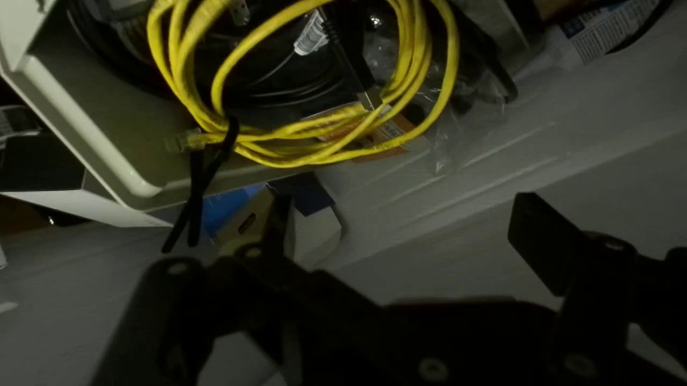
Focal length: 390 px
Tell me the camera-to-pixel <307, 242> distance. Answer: 45 cm.
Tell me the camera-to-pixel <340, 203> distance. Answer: 44 cm.
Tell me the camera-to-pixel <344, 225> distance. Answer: 46 cm.
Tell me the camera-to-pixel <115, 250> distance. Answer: 44 cm.
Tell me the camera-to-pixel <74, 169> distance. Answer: 29 cm.
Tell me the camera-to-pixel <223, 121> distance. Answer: 24 cm.
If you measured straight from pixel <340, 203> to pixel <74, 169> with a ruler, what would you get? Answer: 25 cm.
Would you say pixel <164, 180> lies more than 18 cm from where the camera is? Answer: Yes.
